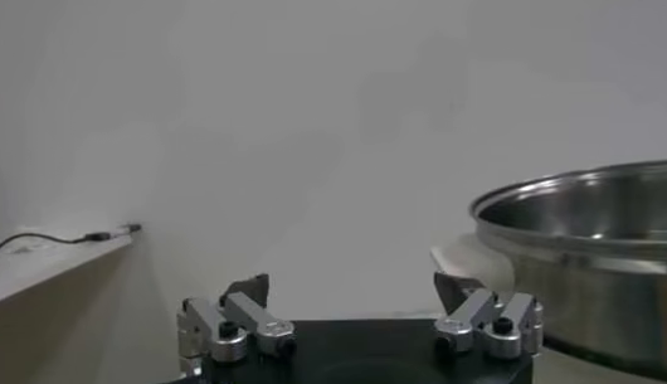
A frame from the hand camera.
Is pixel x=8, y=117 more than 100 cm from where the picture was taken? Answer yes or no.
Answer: no
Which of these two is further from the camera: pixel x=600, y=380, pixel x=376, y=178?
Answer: pixel x=376, y=178
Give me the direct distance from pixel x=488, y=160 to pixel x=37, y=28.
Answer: around 77.3 cm
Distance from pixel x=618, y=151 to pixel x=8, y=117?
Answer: around 100.5 cm
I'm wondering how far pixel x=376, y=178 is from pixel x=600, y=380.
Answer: around 45.7 cm
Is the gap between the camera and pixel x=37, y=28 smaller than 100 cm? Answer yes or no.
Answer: yes
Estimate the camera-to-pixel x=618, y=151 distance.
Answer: around 63.1 cm
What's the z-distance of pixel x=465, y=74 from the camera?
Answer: around 63.3 cm
